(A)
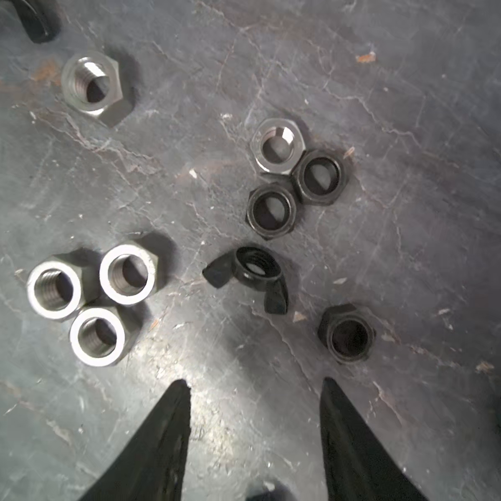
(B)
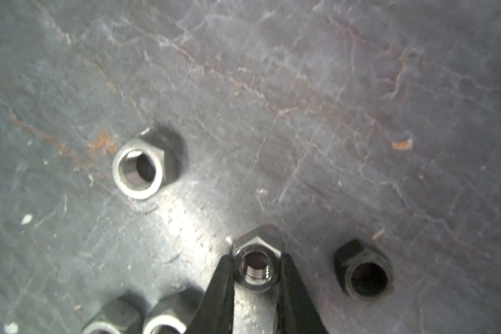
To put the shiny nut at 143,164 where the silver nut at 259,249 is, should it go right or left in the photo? right
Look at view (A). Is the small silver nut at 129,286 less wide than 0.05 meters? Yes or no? yes
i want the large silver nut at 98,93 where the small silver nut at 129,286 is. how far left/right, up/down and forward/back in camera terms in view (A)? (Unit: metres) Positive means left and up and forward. [-0.014, -0.080, 0.000]
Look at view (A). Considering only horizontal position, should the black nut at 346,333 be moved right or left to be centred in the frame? left
